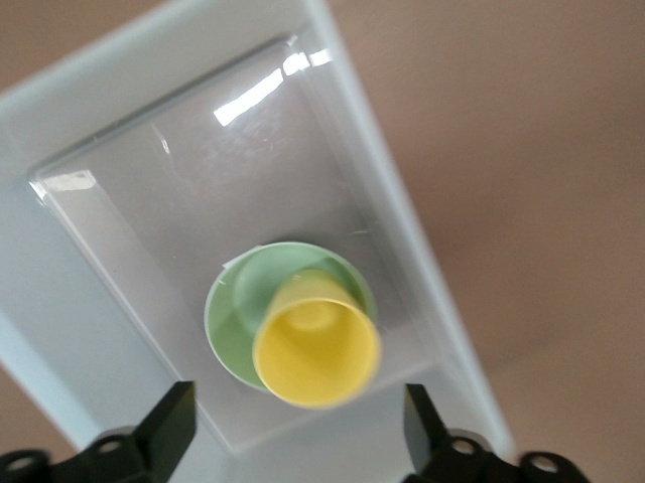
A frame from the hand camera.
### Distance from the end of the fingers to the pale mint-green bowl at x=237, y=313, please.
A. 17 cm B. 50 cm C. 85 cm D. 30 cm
A.

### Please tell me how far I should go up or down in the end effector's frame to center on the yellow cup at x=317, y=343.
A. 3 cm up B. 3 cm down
B.

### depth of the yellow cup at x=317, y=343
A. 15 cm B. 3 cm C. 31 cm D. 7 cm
C.

